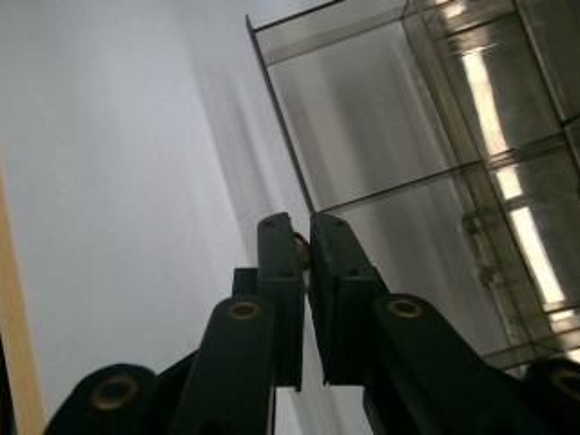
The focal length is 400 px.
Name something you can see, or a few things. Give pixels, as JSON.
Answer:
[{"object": "tiny brass nut", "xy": [299, 241]}]

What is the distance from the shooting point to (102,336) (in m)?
0.185

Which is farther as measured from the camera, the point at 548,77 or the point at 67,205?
the point at 67,205

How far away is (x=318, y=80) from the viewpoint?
0.206 metres

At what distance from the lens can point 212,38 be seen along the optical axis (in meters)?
0.207

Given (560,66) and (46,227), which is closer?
(560,66)

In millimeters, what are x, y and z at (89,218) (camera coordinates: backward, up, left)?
(-192, 0, 101)

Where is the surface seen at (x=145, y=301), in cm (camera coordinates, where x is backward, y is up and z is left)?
(-18.8, -4.1, 7.0)

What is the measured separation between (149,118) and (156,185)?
0.036m

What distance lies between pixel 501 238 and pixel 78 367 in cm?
20.7

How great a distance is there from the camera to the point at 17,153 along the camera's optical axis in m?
0.196

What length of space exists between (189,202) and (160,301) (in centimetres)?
5.1

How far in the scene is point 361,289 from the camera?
0.070m

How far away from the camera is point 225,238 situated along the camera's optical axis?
0.194 m

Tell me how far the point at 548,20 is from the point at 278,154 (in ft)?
0.384

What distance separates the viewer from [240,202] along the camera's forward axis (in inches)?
7.73

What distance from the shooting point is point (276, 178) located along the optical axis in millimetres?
198
